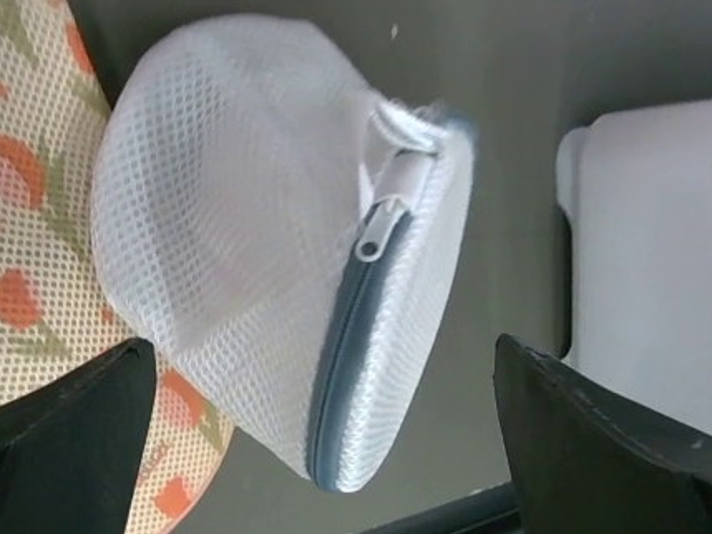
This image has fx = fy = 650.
how far apart pixel <148, 42> and pixel <692, 169>
Use millimetres.
Approximately 294 millimetres.
Pixel <25, 435> from pixel <37, 83>, distance in millimetres?
Approximately 181 millimetres.
How far is pixel <422, 327> away from pixel <281, 514> in millimetres?
Approximately 190 millimetres.
